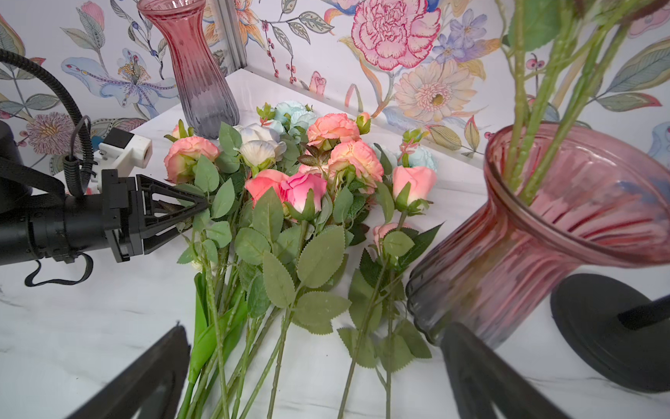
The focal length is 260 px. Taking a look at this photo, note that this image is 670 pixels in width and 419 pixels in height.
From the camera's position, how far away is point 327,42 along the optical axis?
524 millimetres

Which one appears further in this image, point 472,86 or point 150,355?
point 472,86

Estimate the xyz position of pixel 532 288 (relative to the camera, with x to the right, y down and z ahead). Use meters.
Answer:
(0.135, 0.050, 0.194)

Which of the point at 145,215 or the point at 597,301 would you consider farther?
the point at 597,301

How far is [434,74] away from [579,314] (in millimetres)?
365

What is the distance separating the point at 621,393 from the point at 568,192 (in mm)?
238

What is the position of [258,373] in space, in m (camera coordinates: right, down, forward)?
(-0.085, 0.166, 0.282)

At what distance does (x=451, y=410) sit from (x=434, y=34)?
1.527 feet

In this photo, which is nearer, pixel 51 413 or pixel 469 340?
pixel 469 340

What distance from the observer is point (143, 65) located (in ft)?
1.743

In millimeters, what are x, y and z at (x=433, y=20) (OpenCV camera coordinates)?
(149, -273, 399)

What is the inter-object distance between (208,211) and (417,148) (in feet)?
1.010

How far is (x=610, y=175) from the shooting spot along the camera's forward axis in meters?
0.178

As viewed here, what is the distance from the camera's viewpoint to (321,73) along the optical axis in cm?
58.1

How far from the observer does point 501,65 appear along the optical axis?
0.390 metres

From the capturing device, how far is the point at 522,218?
5.74 inches

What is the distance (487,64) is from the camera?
1.307ft

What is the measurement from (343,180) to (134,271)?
31.2 cm

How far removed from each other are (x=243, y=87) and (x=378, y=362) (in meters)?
0.617

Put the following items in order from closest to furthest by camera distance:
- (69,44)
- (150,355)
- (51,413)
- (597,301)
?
(150,355)
(51,413)
(597,301)
(69,44)

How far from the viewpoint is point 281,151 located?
0.379m

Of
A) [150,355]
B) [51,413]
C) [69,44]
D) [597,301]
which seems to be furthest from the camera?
[69,44]

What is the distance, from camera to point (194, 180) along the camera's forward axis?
1.160ft
